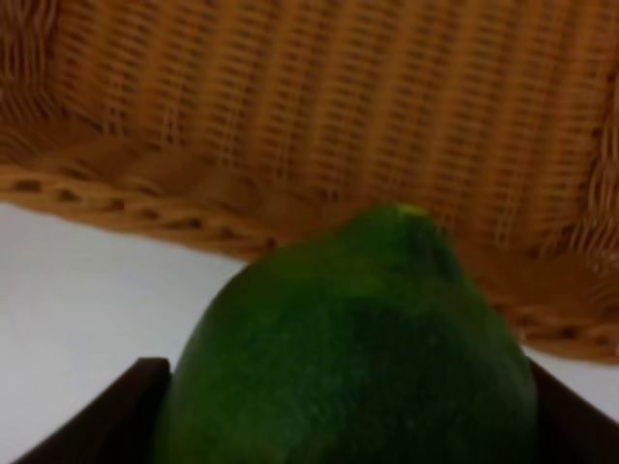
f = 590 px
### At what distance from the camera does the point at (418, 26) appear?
27.0 centimeters

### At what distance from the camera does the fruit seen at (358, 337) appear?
9.0 centimeters

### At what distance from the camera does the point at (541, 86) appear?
27.9 centimeters

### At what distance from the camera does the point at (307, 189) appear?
26.5 centimeters

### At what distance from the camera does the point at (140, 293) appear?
27.3 centimeters

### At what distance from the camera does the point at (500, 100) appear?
27.6 centimeters

